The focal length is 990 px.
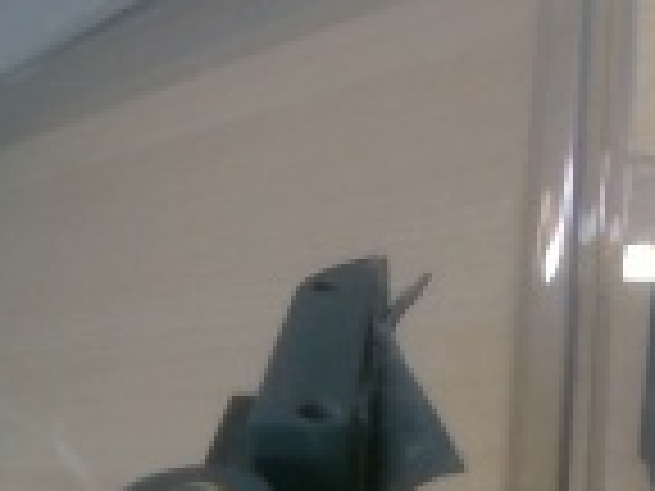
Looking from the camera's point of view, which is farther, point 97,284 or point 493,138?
point 97,284

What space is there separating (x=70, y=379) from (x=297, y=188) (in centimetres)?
6.8

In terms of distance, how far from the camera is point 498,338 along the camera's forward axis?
0.440 ft

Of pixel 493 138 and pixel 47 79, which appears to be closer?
pixel 493 138

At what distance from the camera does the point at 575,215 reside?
0.404 feet

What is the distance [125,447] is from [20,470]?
3.4 centimetres

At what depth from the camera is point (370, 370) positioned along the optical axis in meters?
0.082

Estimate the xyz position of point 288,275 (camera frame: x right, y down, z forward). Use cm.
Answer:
(-0.7, 0.6, 18.4)

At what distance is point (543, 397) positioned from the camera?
114 millimetres

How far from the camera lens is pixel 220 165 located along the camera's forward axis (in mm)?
215

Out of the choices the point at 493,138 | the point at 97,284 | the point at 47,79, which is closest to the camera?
the point at 493,138

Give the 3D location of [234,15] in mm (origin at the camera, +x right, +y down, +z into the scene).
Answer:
(-21, -54, 237)

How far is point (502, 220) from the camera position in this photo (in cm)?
15.0

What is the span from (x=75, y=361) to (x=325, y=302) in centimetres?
13.9

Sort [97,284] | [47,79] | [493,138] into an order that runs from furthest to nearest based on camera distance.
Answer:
[47,79]
[97,284]
[493,138]

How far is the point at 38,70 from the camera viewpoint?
30.1cm

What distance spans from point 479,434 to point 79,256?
0.449 feet

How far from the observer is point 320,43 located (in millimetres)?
209

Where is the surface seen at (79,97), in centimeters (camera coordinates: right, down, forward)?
(-6.5, -4.0, 27.5)

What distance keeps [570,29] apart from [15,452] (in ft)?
0.479

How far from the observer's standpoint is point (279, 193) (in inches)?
7.73

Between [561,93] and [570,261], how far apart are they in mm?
38
